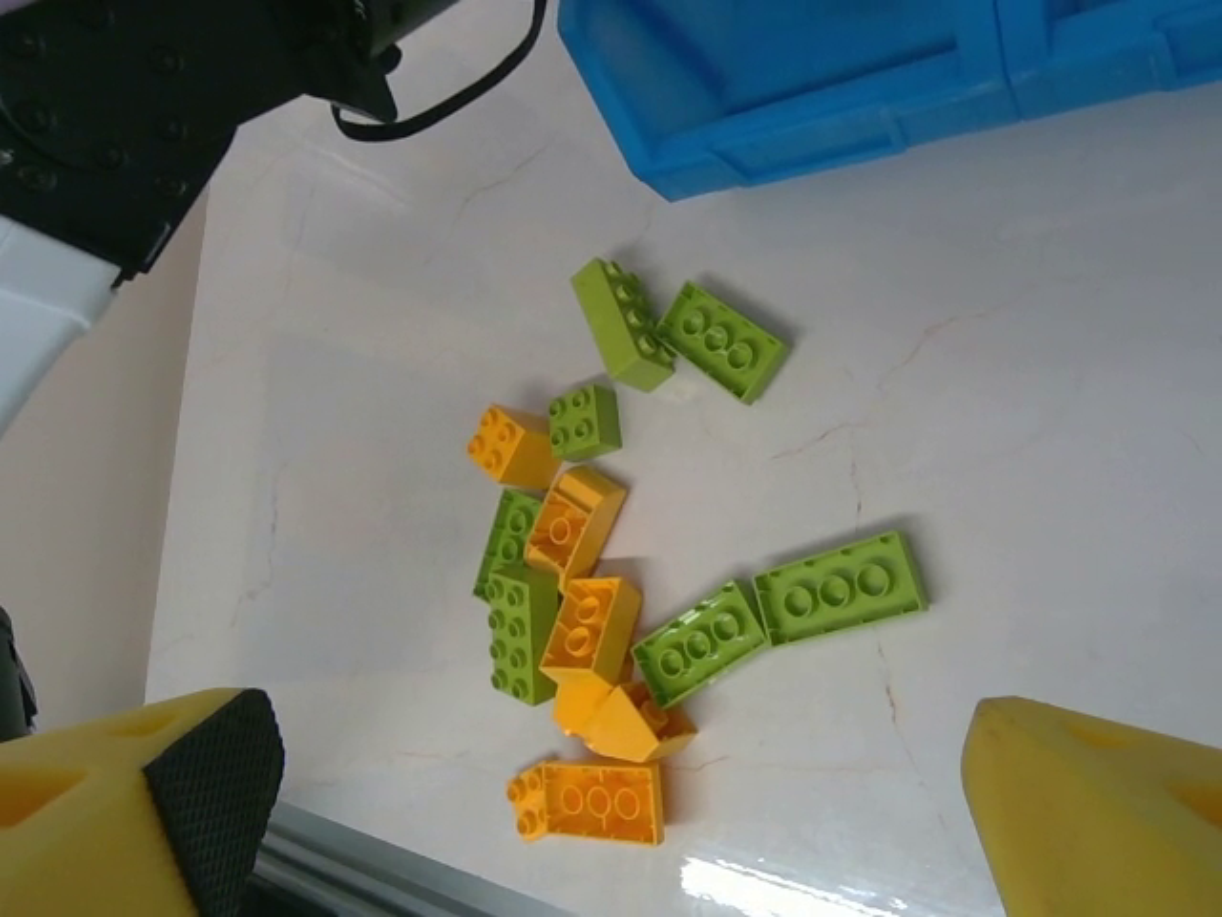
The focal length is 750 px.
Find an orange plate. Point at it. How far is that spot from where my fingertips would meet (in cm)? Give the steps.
Where the fingertips would meet: at (618, 727), depth ~ 9.4 cm
Orange plate: at (589, 803), depth ~ 34.3 cm
Forward = object depth - fingertip depth = 34.3 - 9.4 = 24.9 cm
Right of the fingertips ~ -1.0 cm
Down from the fingertips ~ 12.4 cm
Distance = sqrt(forward**2 + right**2 + down**2) = sqrt(24.9**2 + (-1.0)**2 + 12.4**2) = 27.8 cm
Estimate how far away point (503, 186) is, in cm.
47.6
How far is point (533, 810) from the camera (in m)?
0.374
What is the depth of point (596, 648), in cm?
33.4
